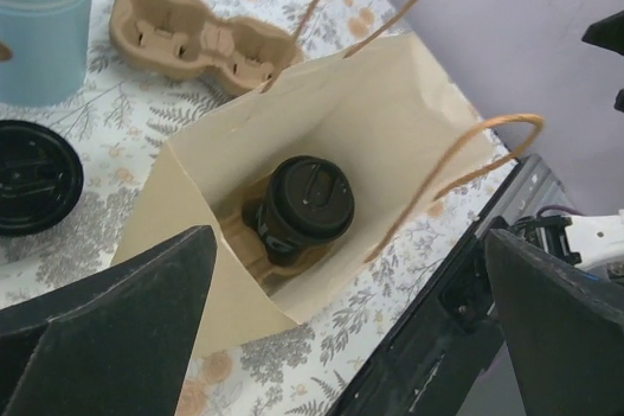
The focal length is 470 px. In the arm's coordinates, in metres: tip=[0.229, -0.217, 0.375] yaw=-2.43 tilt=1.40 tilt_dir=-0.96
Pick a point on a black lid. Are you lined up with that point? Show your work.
Black lid: at (32, 168)
Spot straight below the gripper: (149, 361)
Gap right in the image ≈ -0.127 m
Gap up in the image ≈ 0.127 m
Image right, in the arm's axes = (cos(yaw), sin(yaw)) = (cos(-2.43), sin(-2.43)) = (-0.757, -0.653)
Image up, in the arm's axes = (-sin(yaw), cos(yaw)) = (0.653, -0.757)
Move = gap right × image right + gap up × image up = -0.127 × (-0.757, -0.653) + 0.127 × (0.653, -0.757) = (0.179, -0.013) m
Goal = tip + move = (0.229, -0.217) + (0.179, -0.013) = (0.408, -0.230) m
Distance to move = √(0.179² + (-0.013)²) = 0.179 m
Lined up (within 0.02 m)? 0.179 ≥ 0.02, so no
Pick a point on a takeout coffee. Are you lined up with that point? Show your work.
Takeout coffee: at (306, 210)
Spot straight below the gripper: (149, 361)
Gap right in the image ≈ 0.088 m
Gap up in the image ≈ 0.121 m
Image right, in the arm's axes = (cos(yaw), sin(yaw)) = (cos(-2.43), sin(-2.43)) = (-0.757, -0.653)
Image up, in the arm's axes = (-sin(yaw), cos(yaw)) = (0.653, -0.757)
Move = gap right × image right + gap up × image up = 0.088 × (-0.757, -0.653) + 0.121 × (0.653, -0.757) = (0.012, -0.149) m
Goal = tip + move = (0.229, -0.217) + (0.012, -0.149) = (0.241, -0.366) m
Distance to move = √(0.012² + (-0.149)²) = 0.149 m
Lined up (within 0.02 m)? 0.149 ≥ 0.02, so no
